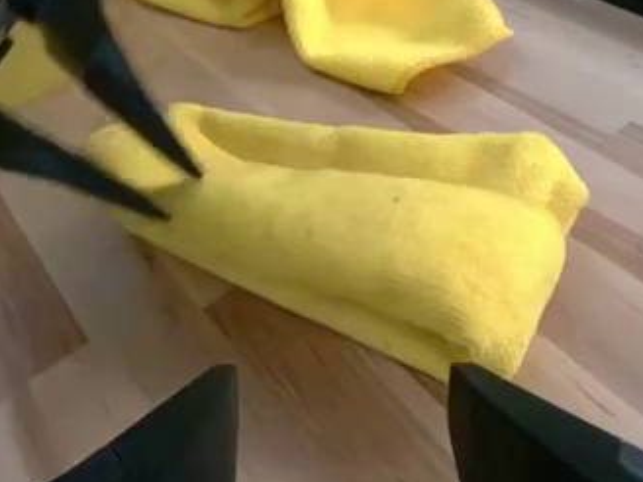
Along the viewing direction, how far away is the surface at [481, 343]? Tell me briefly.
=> Somewhere near 19.6 cm.
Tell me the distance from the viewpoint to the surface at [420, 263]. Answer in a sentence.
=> It's roughly 19.9 cm from the lens.
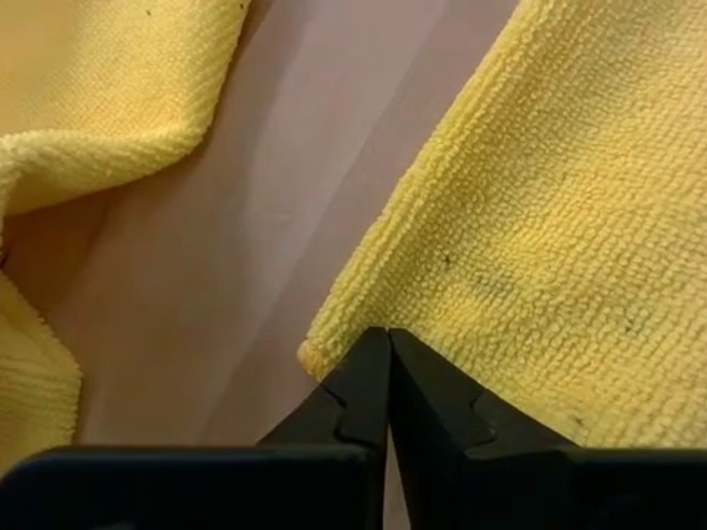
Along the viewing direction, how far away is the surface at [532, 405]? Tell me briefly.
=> Somewhere near 10.0 cm.
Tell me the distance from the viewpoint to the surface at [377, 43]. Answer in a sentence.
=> It's roughly 12.2 cm from the lens.
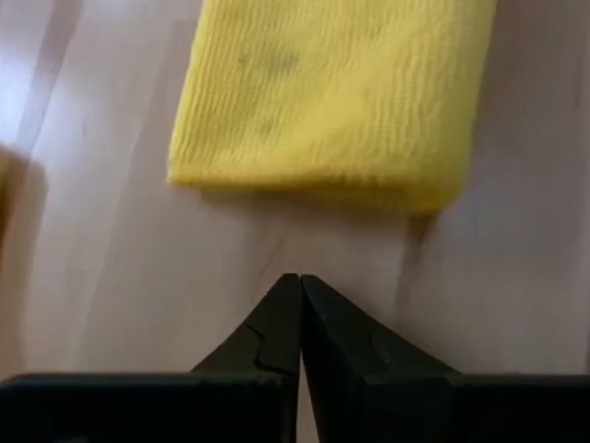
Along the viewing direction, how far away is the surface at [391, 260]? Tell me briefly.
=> Somewhere near 10.7 cm.
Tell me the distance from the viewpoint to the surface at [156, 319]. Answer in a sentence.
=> It's roughly 11.6 cm from the lens.
